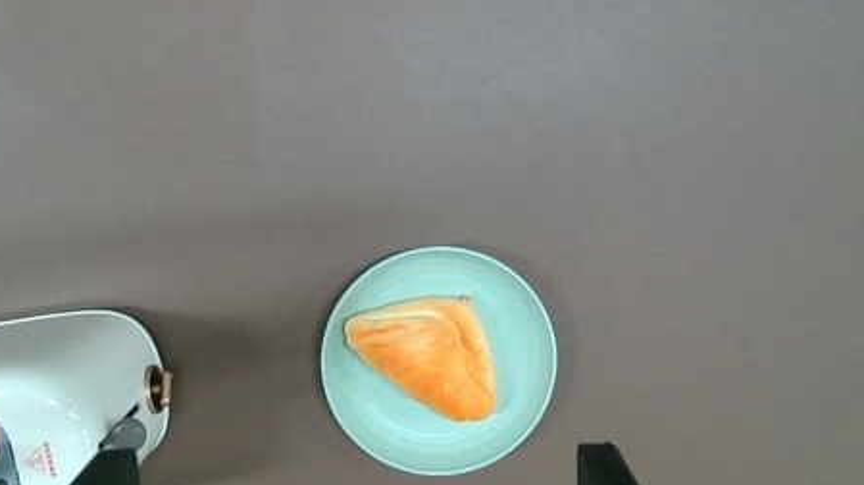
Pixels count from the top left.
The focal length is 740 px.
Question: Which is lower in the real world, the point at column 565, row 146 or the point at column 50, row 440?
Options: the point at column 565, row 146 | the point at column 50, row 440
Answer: the point at column 565, row 146

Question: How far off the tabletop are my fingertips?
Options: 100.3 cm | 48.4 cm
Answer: 48.4 cm

